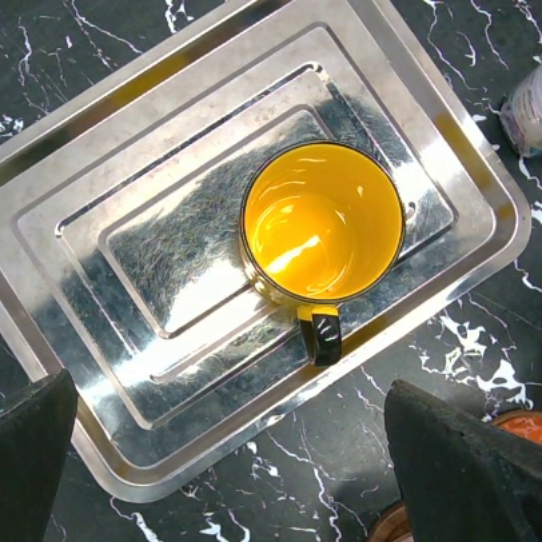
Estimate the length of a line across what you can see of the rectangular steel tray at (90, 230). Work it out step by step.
True size ≈ 34.9 cm
Opposite edges: (20, 362), (443, 80)
Size in pixels = √((443 − 20)² + (362 − 80)²) = 508 px
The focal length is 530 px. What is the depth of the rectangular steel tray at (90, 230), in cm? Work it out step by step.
Depth = focal length × true size ÷ size in pixels = 530 × 34.9 ÷ 508 = 36.4 cm
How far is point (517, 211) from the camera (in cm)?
35.7
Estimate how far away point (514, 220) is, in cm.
35.7
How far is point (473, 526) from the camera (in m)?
0.093
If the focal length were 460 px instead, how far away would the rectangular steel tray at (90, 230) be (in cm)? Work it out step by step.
Depth = focal length × true size ÷ size in pixels = 460 × 34.9 ÷ 508 = 31.6 cm
